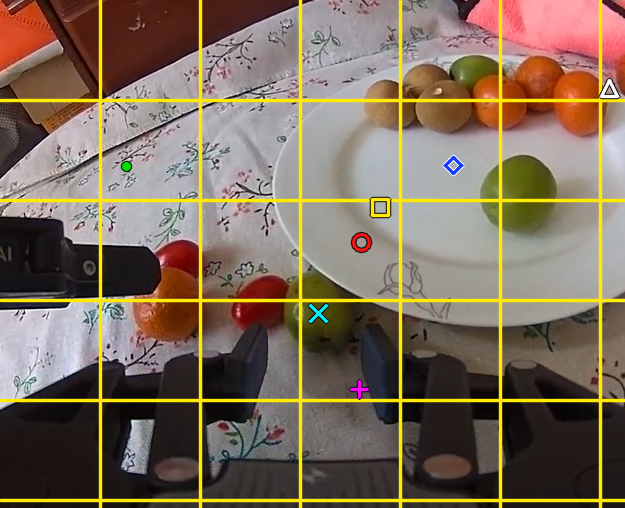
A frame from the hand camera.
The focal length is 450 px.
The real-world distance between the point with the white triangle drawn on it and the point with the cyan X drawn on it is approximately 21.4 cm.
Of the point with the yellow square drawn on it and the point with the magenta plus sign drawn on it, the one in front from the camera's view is the point with the magenta plus sign drawn on it.
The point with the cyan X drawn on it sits 16.6 cm from the camera.
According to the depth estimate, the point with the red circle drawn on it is 19.0 cm from the camera.
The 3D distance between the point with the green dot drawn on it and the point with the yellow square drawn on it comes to 21.9 cm.
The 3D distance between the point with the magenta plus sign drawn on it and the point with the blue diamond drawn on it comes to 12.1 cm.
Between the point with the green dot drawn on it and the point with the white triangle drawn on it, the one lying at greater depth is the point with the green dot drawn on it.
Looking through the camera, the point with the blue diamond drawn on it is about 21.8 cm away.
